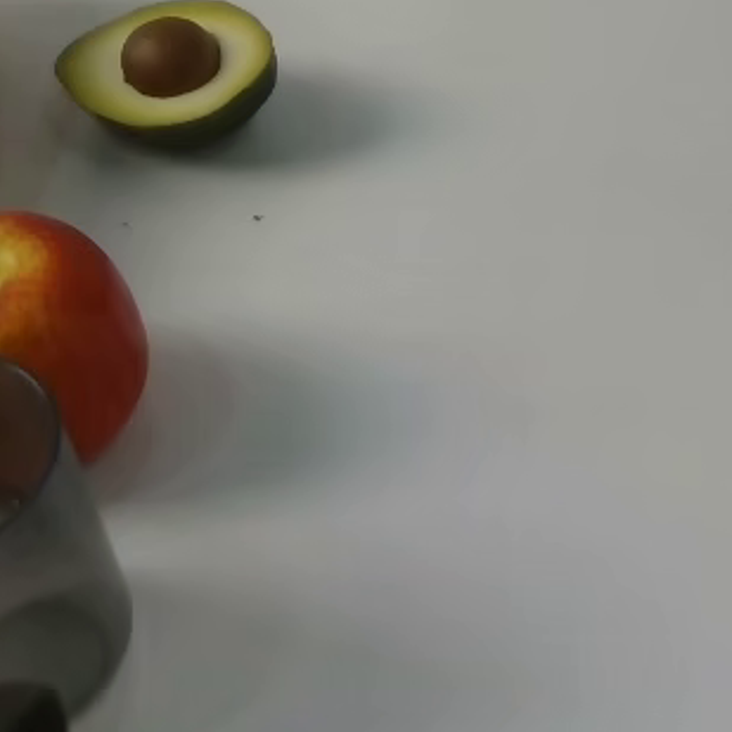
How much is the width of the avocado located at column 174, row 74? I'd say 7.2 cm.
How far away does the red apple located at column 24, row 290 sit from the point where this was shot? 42.0 cm or so.
What's the camera depth reading for the avocado located at column 174, row 74? Maybe 54.1 cm.
Distance of the red apple located at column 24, row 290 relative to the avocado located at column 174, row 74? Just about 15.0 cm.
